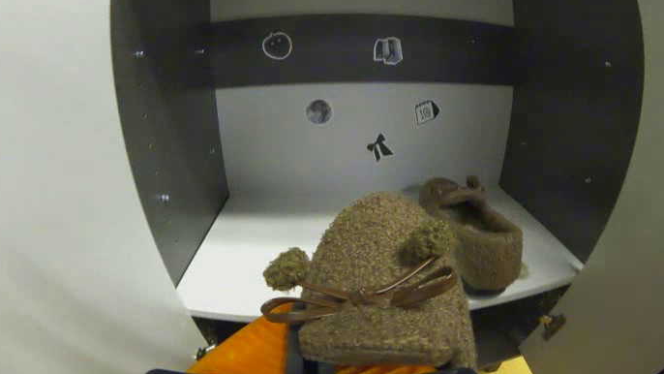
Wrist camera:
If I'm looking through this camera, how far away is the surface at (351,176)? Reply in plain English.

From the lens, the surface at (351,176) is about 512 mm away.

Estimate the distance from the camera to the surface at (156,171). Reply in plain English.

Looking through the camera, the surface at (156,171) is about 264 mm away.

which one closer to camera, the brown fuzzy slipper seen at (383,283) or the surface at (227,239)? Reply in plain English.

Between the brown fuzzy slipper seen at (383,283) and the surface at (227,239), the one that comes first in depth is the brown fuzzy slipper seen at (383,283).

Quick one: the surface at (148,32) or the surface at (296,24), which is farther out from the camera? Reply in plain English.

Between the surface at (296,24) and the surface at (148,32), the more distant from the lens is the surface at (296,24).

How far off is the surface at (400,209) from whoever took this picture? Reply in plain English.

From the viewpoint of this photo, the surface at (400,209) is 162 mm away.

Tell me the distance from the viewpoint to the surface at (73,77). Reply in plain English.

The distance between the lens and the surface at (73,77) is 125 mm.

